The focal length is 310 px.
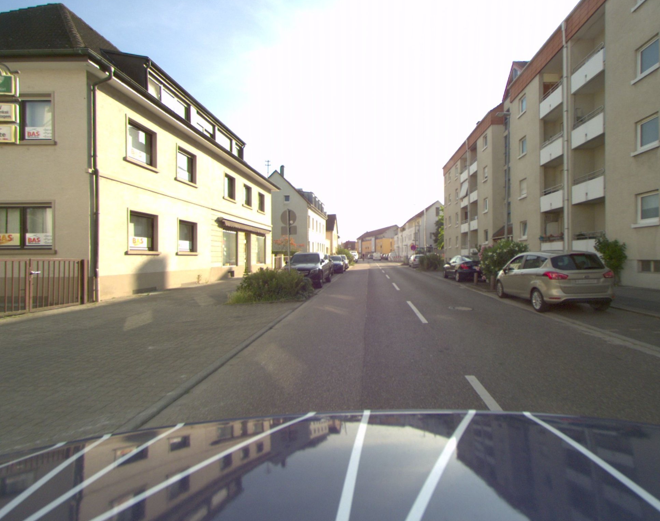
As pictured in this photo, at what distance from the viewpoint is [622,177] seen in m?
11.0

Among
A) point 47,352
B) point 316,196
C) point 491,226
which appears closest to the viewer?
point 47,352

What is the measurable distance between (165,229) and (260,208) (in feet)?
38.5

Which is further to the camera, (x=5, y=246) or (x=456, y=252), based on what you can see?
(x=456, y=252)

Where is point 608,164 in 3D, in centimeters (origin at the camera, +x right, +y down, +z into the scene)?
(1182, -406, 1165)

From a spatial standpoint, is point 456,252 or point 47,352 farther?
point 456,252

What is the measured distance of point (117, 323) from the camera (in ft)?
26.9

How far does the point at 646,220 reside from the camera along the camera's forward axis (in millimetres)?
10160

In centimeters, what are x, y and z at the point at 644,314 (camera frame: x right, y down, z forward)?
(806, 139, 701)

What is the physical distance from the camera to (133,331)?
7.27 m

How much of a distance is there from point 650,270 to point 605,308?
6.59m

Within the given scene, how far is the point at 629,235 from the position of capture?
35.0 feet

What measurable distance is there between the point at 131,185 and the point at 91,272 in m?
3.32

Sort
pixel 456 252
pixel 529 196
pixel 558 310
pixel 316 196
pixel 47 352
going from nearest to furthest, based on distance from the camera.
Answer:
pixel 47 352 < pixel 558 310 < pixel 529 196 < pixel 456 252 < pixel 316 196

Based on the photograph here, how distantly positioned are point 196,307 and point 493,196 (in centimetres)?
2336

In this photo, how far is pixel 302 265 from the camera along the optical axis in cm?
1462

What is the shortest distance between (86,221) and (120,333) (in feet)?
15.5

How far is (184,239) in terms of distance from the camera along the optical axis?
15380 mm

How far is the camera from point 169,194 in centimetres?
1367

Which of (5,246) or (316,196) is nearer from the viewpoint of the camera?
(5,246)

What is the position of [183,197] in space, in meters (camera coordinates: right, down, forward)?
(-6.24, -2.74, 14.43)

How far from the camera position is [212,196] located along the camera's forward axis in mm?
16897

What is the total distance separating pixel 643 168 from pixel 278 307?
1393cm
